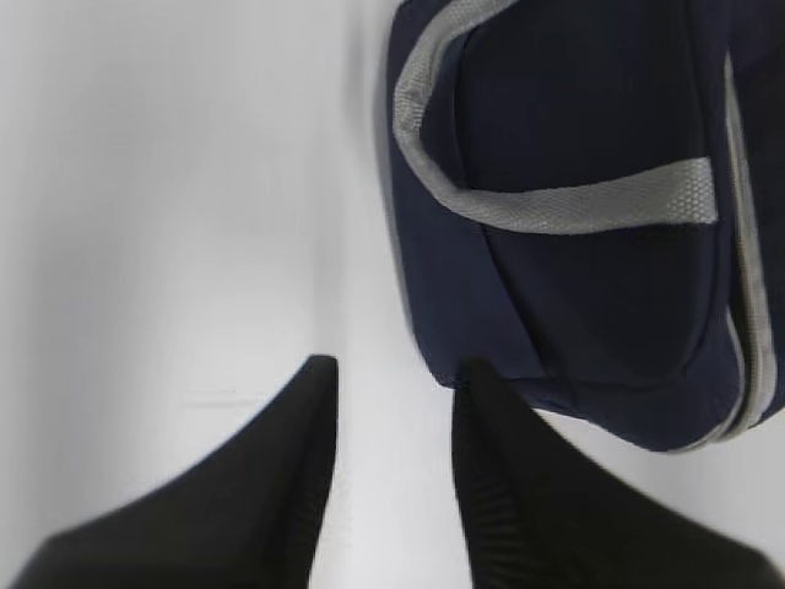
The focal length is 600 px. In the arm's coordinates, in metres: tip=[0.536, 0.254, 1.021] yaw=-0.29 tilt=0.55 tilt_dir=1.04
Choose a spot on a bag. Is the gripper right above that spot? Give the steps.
Bag: at (586, 150)
Spot straight below the gripper: (338, 401)
Error right in the image ≈ 0.079 m
Error up in the image ≈ 0.097 m
Image right, in the arm's axes = (cos(yaw), sin(yaw)) = (cos(-0.29), sin(-0.29)) = (0.958, -0.286)
Image up, in the arm's axes = (-sin(yaw), cos(yaw)) = (0.286, 0.958)
Move = error right × image right + error up × image up = 0.079 × (0.958, -0.286) + 0.097 × (0.286, 0.958) = (0.103, 0.070) m
Target = tip + move = (0.536, 0.254) + (0.103, 0.070) = (0.639, 0.324) m
Distance to move = √(0.103² + 0.070²) = 0.125 m
Lined up (within 0.02 m)? 0.125 ≥ 0.02, so no
